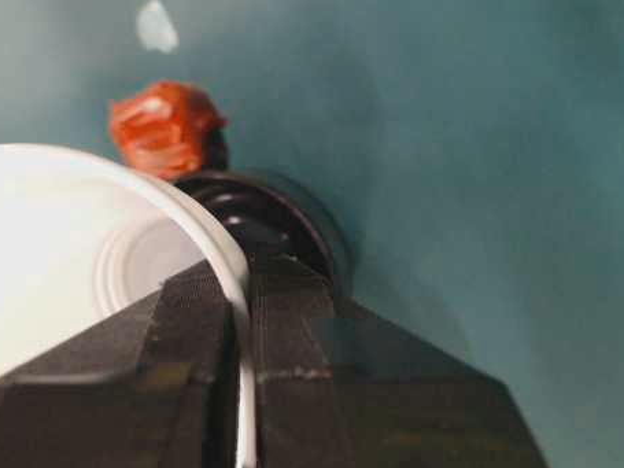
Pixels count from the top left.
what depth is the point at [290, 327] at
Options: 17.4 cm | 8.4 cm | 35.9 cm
8.4 cm
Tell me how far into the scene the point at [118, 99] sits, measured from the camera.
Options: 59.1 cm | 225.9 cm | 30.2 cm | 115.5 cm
30.2 cm
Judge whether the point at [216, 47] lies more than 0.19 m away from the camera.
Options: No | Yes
Yes
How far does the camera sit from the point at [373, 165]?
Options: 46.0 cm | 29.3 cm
29.3 cm
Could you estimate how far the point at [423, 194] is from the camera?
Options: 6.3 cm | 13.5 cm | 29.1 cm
29.1 cm
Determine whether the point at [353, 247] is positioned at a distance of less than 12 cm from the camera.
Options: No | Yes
No
